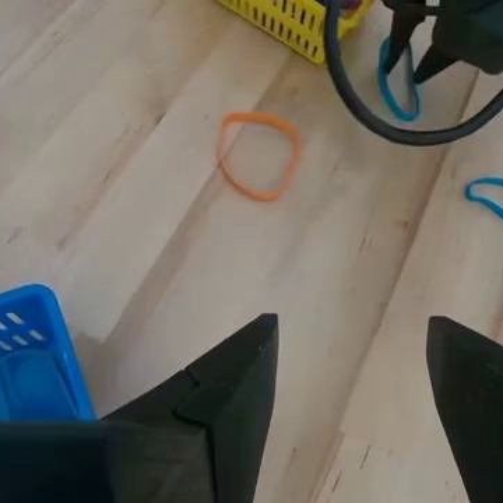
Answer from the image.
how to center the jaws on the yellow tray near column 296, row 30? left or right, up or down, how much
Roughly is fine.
Left 1 inch, up 4 inches
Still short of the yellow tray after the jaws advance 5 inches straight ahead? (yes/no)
Yes
